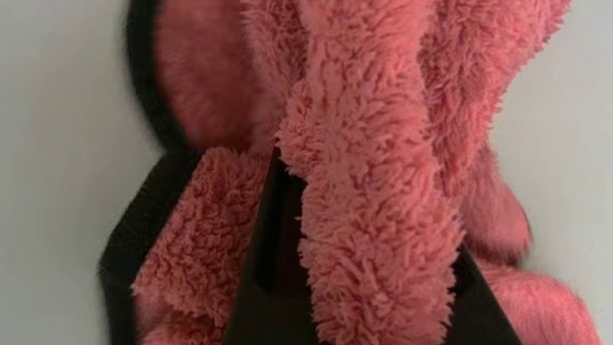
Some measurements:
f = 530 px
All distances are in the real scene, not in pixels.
The Euclidean distance from the spot at pixel (35, 92) to the spot at pixel (522, 150) measures 15 cm.
The range from the camera to the spot at pixel (522, 150) is 17 cm.
Measured from the camera, the closer of the spot at pixel (28, 92) and the spot at pixel (525, 120) is the spot at pixel (28, 92).
Looking at the spot at pixel (532, 133) and the spot at pixel (35, 92), the one further back is the spot at pixel (532, 133).
The spot at pixel (99, 6) sits 15 cm from the camera.
The depth at the spot at pixel (45, 152) is 14 cm.
